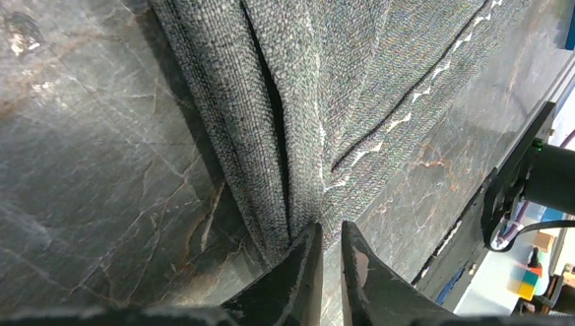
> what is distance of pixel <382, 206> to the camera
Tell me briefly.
It's about 20.4 cm away.
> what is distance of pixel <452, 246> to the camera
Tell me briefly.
It's about 32.4 cm away.
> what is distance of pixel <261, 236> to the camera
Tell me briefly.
It's about 13.2 cm away.
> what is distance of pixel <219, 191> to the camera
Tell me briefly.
It's about 12.1 cm away.
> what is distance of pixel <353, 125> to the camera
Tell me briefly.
It's about 15.4 cm away.
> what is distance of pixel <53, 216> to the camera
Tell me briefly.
It's about 8.9 cm away.
